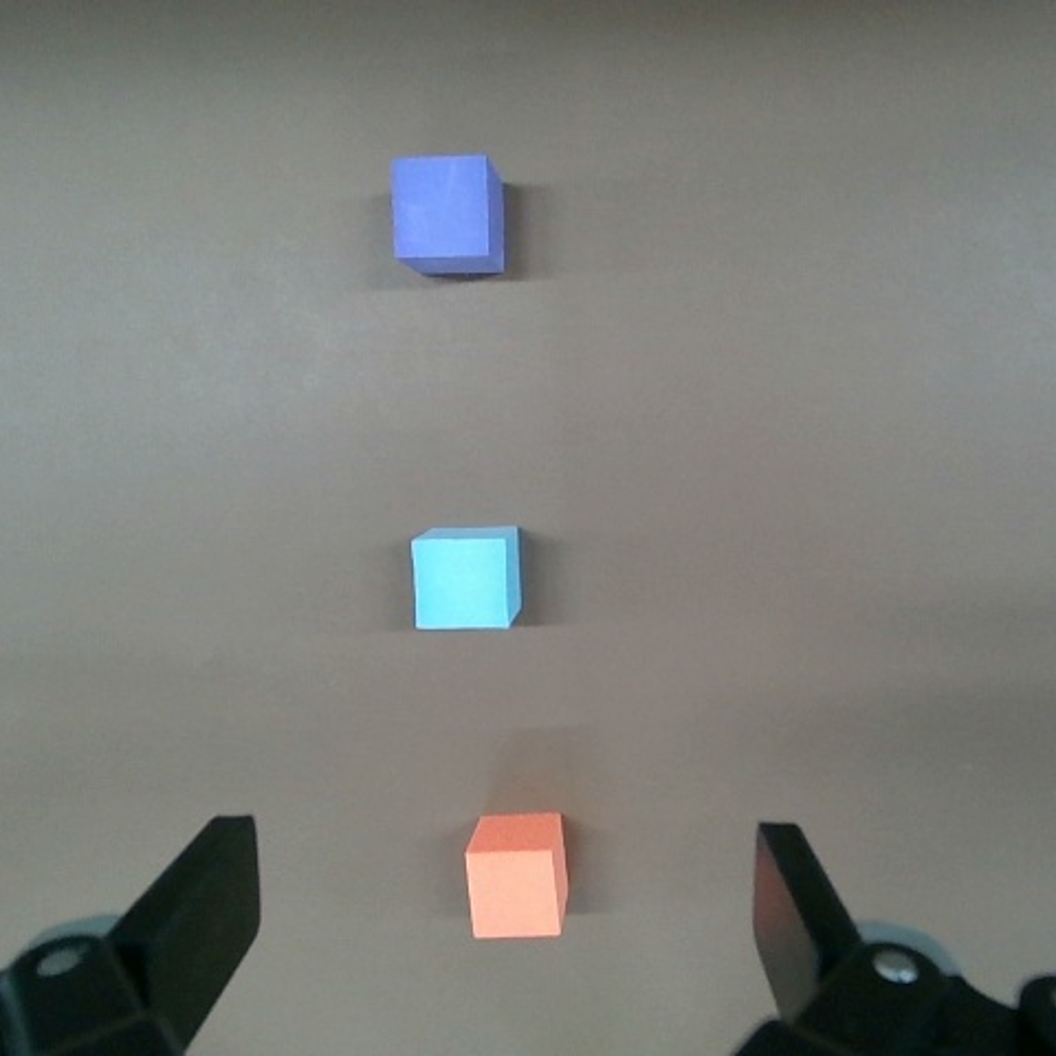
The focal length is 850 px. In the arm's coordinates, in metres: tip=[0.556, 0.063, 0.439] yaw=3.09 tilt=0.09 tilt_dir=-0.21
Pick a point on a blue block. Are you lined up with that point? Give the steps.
Blue block: pixel (449, 232)
Going straight down, the gripper lands at: (605, 552)
Error right in the image ≈ -0.091 m
Error up in the image ≈ 0.206 m
Image right, in the arm's axes = (cos(yaw), sin(yaw)) = (cos(3.09), sin(3.09)) = (-0.999, 0.052)
Image up, in the arm's axes = (-sin(yaw), cos(yaw)) = (-0.052, -0.999)
Move = error right × image right + error up × image up = -0.091 × (-0.999, 0.052) + 0.206 × (-0.052, -0.999) = (0.080, -0.211) m
Goal = tip + move = (0.556, 0.063) + (0.080, -0.211) = (0.636, -0.148) m
Length of the move = √(0.080² + (-0.211)²) = 0.226 m
Lined up (within 0.02 m)? 0.226 ≥ 0.02, so no
